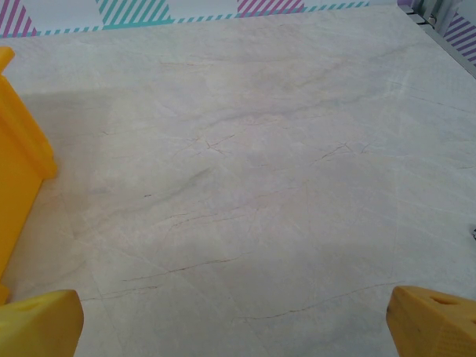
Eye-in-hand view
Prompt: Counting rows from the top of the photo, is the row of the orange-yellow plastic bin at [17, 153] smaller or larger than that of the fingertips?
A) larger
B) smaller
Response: B

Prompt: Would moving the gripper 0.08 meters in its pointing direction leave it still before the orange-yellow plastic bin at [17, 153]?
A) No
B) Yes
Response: B

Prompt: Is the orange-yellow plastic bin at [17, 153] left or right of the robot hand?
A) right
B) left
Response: B

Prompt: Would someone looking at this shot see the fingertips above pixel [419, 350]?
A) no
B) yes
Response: B

